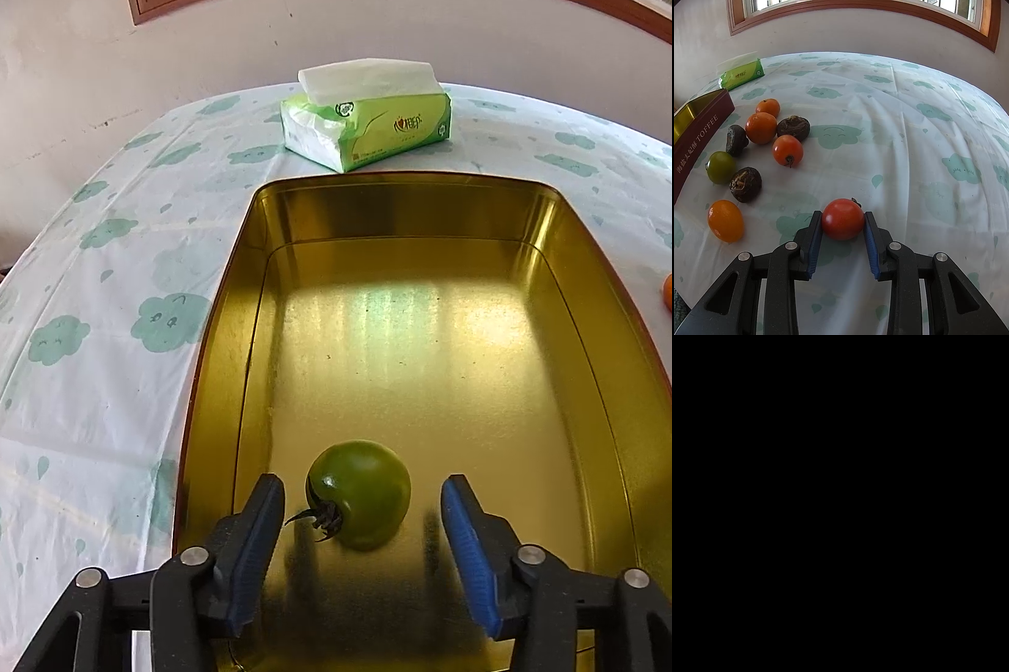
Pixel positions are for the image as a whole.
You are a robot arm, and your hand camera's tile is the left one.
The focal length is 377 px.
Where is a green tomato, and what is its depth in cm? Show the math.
Location: (359, 501)
Edges: (307, 473), (405, 516)
Size in the image = sqrt((405 - 307)**2 + (516 - 473)**2) = 107 px
Real size ~ 3.6 cm
Depth = focal length * real size / size in the image = 377 * 3.6 / 107 = 12.7 cm
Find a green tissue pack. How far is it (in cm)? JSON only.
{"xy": [365, 123], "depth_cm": 24.6}
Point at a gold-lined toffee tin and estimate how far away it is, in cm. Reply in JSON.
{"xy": [639, 362], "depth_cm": 12.9}
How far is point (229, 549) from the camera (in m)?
0.079
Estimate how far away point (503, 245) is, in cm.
22.0
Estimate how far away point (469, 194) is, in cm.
19.2
